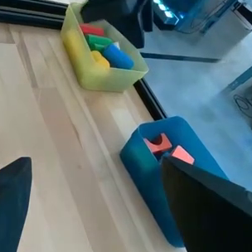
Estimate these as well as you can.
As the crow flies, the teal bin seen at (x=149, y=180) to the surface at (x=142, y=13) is 24.2 cm.
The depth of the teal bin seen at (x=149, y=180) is 41.4 cm.
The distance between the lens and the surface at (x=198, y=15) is 356.0 cm.
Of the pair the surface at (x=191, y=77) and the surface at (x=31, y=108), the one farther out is the surface at (x=191, y=77).
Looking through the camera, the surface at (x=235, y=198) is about 7.6 cm away.
